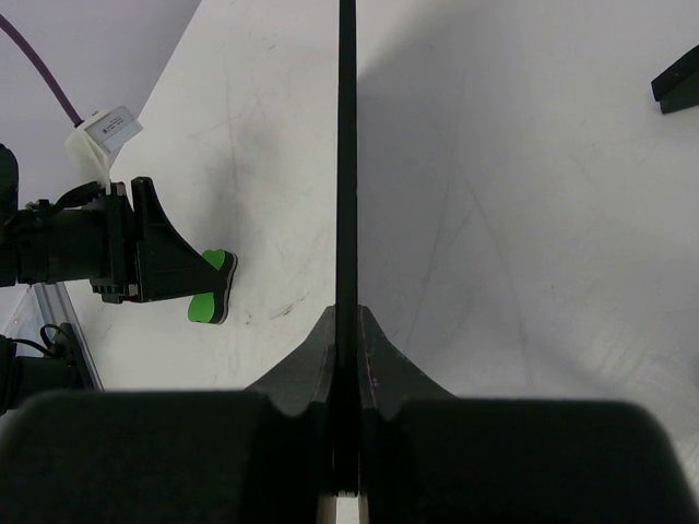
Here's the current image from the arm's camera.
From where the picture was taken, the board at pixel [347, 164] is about 12 centimeters away.
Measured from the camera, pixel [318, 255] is 36 centimeters away.
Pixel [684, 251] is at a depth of 21 centimeters.
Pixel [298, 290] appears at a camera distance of 36 centimeters.
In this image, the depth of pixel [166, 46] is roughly 70 centimeters.
